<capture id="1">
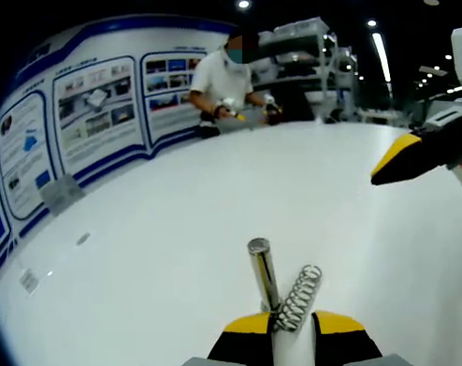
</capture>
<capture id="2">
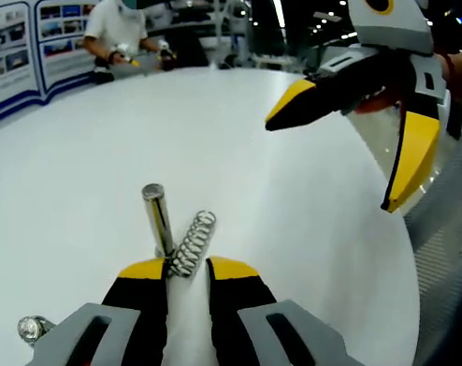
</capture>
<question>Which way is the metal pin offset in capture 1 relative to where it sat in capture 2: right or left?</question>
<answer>right</answer>
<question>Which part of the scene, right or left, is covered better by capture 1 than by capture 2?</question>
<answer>left</answer>
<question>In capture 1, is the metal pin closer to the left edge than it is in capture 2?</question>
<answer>no</answer>
